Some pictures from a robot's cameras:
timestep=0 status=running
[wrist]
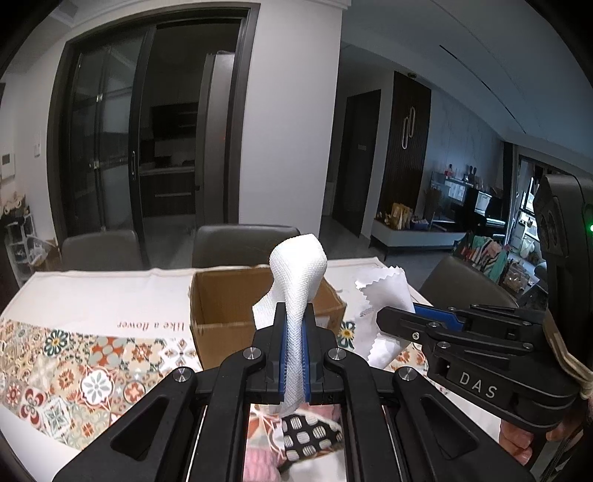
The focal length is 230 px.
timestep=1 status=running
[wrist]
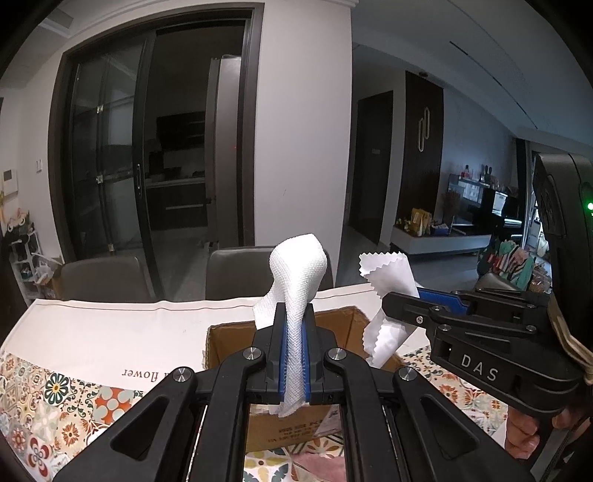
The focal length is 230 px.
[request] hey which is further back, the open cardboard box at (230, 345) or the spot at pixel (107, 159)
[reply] the spot at pixel (107, 159)
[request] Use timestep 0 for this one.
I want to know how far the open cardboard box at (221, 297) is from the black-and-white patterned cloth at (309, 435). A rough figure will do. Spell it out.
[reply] one foot
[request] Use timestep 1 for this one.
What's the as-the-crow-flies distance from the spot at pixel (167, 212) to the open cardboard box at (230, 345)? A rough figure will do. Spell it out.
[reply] eleven feet
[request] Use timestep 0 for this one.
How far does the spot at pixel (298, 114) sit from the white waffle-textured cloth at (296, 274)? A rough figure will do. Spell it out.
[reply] five feet
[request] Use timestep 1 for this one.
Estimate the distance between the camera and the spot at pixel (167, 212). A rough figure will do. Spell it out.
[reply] ten feet
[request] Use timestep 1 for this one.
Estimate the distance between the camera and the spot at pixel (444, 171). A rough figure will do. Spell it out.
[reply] eight feet
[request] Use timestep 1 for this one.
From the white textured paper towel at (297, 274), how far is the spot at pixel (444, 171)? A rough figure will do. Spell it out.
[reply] ten feet
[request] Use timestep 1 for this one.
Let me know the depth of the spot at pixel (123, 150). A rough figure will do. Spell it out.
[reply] three feet
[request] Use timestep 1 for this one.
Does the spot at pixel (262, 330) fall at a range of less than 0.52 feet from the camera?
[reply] yep
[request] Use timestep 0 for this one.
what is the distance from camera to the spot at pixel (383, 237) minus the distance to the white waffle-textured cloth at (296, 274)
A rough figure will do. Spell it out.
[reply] eight feet
